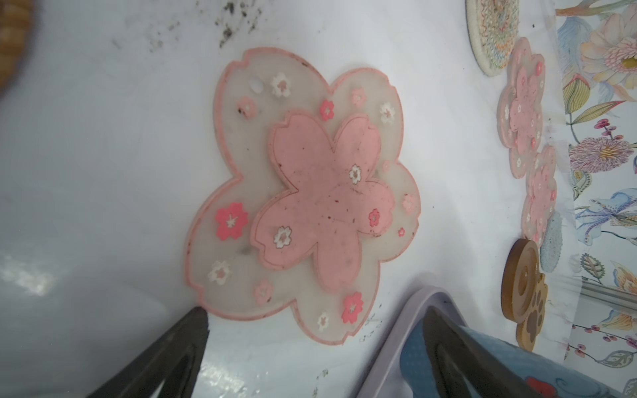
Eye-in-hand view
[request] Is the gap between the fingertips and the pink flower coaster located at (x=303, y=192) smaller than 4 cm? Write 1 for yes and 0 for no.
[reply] 0
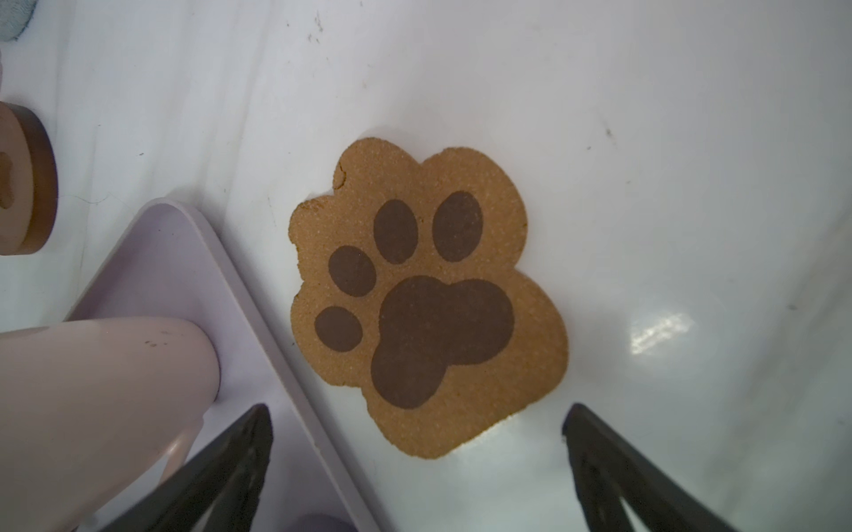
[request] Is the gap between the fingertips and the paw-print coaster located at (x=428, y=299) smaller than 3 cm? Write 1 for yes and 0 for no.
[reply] 0
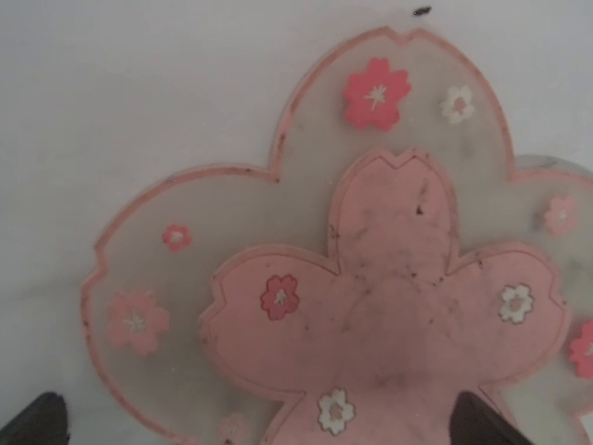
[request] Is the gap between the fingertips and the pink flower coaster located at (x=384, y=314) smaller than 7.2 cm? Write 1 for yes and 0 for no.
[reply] 1
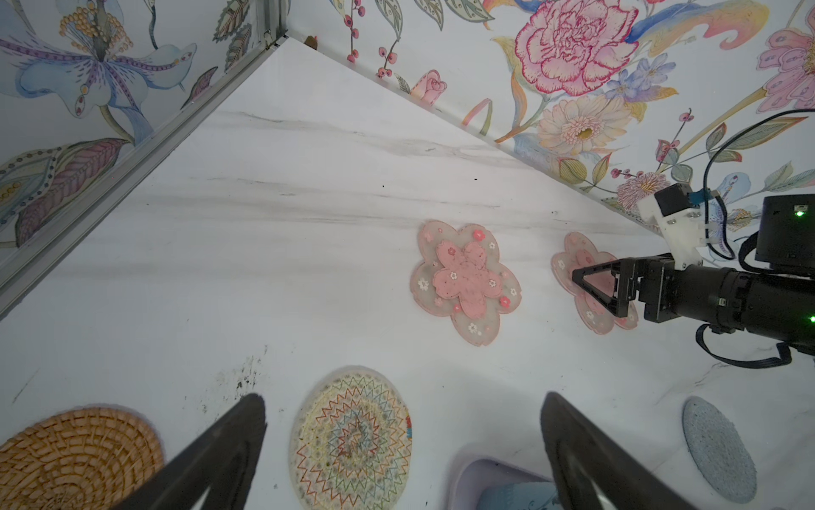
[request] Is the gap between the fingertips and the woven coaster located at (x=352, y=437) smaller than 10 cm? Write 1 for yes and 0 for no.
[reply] 0
